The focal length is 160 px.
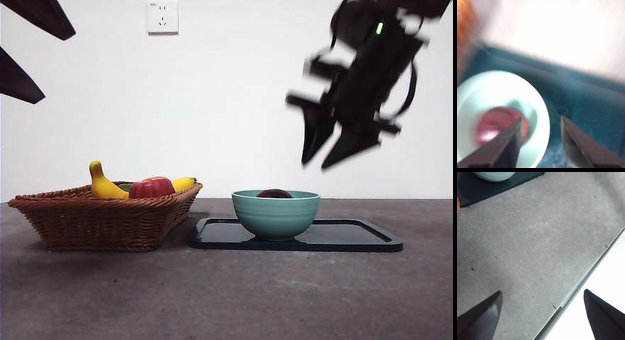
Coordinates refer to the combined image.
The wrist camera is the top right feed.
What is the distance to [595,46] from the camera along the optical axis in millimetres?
225

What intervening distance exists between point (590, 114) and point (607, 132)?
0.027 m

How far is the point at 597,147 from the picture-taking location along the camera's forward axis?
0.254 feet

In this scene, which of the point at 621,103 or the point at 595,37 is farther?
the point at 595,37

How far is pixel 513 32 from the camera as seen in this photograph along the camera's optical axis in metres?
0.259

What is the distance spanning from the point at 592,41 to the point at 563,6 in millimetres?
75

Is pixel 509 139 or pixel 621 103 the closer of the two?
pixel 509 139

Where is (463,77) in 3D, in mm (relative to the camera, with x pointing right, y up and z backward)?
(-124, 10, -255)

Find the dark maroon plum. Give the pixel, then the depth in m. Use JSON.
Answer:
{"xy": [494, 126], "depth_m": 0.195}

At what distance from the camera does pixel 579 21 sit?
23.9 centimetres

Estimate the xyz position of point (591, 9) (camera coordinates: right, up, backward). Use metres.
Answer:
(0.076, 0.112, -0.239)

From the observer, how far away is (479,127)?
0.658 feet

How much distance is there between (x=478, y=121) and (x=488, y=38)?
0.137 meters

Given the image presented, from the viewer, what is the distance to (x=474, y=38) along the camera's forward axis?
27.0cm

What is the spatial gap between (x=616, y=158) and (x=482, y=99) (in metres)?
0.185

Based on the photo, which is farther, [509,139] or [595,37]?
[595,37]

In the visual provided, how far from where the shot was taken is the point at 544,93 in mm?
222

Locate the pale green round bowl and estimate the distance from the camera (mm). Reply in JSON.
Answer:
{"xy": [472, 105], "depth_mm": 208}

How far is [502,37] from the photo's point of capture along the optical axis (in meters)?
0.261
